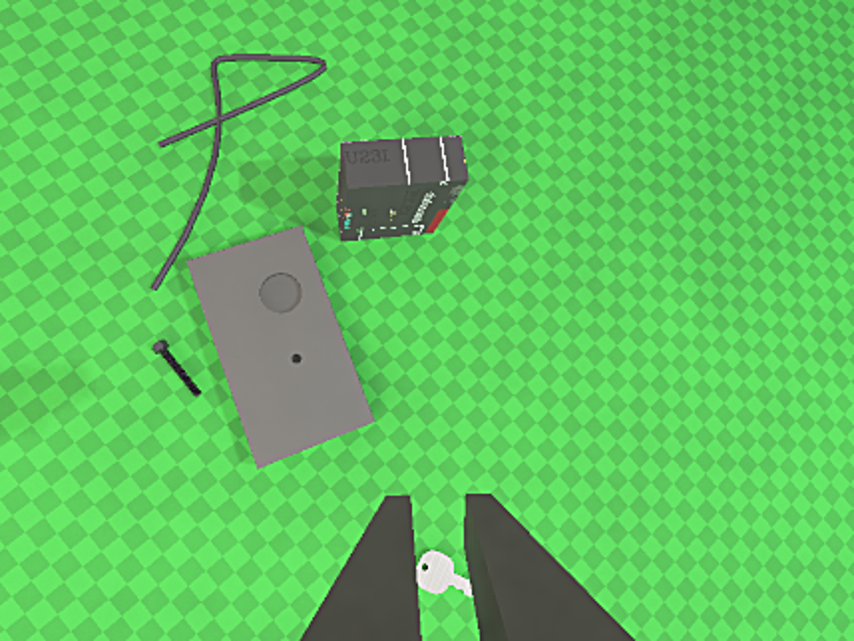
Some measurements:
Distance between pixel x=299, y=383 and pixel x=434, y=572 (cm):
13.7 centimetres
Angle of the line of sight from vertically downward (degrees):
16°
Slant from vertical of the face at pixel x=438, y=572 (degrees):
90°
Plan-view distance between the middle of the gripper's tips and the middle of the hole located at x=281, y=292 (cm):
10.3 centimetres
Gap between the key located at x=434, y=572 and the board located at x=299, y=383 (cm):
8.3 centimetres
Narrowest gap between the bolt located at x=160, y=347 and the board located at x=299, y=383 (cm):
1.7 centimetres
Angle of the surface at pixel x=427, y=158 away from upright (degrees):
90°
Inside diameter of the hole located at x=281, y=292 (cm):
2.5 centimetres
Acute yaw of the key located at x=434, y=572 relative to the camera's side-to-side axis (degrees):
26°
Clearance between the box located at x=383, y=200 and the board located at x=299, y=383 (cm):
2.1 centimetres
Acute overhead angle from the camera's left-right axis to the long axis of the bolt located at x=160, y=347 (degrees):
49°
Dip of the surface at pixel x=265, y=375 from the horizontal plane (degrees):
0°
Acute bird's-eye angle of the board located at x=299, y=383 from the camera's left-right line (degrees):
68°
